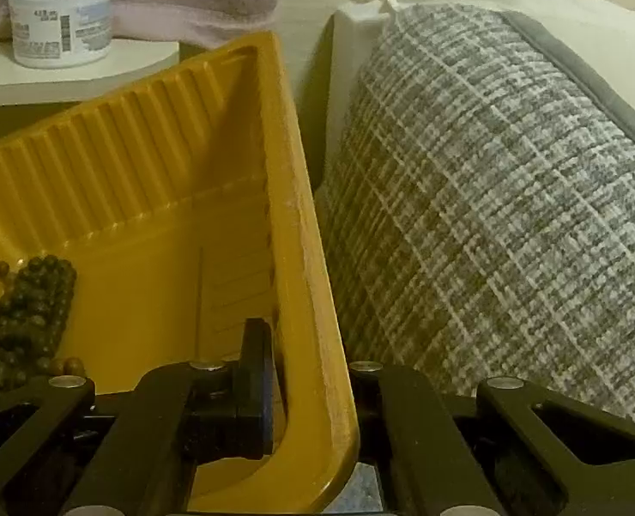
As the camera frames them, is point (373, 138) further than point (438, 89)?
Yes

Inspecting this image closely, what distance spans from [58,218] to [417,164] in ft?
0.594

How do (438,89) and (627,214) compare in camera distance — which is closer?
(627,214)

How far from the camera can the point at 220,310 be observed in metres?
0.231

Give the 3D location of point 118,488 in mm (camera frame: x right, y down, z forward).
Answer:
(-21, 25, 64)

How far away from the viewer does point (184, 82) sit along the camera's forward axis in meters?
0.303

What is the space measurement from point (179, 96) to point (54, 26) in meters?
0.095

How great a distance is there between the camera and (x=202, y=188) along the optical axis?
1.041 feet

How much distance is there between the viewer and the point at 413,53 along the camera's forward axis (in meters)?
0.301

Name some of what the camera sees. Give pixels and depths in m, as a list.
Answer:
- yellow tray (146, 148): 0.308 m

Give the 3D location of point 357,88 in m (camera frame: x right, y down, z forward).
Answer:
(0.022, -0.092, 0.337)

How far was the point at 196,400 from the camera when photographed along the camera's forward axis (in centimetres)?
8.9

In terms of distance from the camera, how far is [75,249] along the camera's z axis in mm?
313

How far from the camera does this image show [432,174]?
0.879ft

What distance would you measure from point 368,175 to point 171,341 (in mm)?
132

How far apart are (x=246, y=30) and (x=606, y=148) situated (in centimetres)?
26.0

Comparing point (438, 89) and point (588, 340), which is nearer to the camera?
point (588, 340)

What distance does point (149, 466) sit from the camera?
0.226 feet
